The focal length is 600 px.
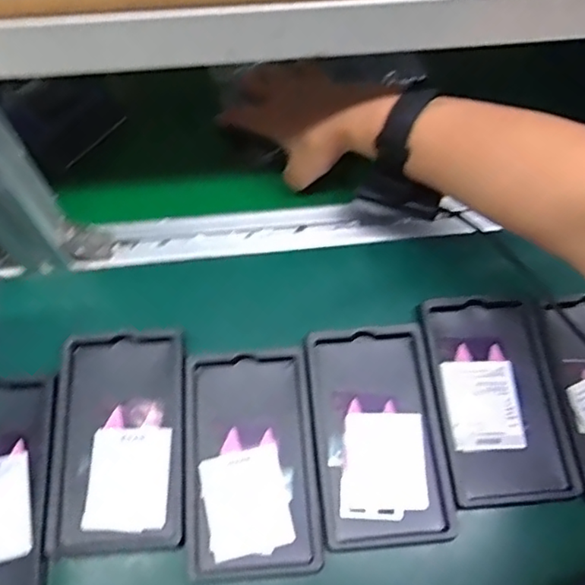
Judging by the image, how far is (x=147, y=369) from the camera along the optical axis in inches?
18.28

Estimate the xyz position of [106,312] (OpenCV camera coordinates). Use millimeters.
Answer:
(-159, 17, 510)

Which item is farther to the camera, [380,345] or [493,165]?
[380,345]

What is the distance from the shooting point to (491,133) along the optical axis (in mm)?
400

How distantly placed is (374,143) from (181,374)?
0.755 ft

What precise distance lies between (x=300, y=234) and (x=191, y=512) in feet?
0.822

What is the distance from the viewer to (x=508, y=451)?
1.456 feet

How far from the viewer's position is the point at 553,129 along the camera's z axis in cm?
38.6

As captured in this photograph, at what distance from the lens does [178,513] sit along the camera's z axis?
0.414 meters

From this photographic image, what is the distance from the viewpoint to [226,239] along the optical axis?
20.91 inches

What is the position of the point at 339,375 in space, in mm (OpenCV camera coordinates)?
(37, 65, 466)

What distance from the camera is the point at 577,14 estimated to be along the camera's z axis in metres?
0.373

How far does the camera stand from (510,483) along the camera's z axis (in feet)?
1.419

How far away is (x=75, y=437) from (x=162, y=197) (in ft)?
0.770

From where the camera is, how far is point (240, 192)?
1.847ft

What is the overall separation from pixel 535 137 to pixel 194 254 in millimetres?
288

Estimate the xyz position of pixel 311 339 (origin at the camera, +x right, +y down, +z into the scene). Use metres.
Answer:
(0.015, 0.037, 0.470)

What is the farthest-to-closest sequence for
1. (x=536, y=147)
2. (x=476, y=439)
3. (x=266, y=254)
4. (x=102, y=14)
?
(x=266, y=254)
(x=476, y=439)
(x=536, y=147)
(x=102, y=14)

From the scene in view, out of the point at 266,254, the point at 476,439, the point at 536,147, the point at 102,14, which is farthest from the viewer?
the point at 266,254

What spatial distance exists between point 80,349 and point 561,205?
364mm

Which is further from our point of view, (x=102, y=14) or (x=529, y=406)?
(x=529, y=406)

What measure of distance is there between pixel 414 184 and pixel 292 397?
0.615 ft

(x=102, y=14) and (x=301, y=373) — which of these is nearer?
(x=102, y=14)
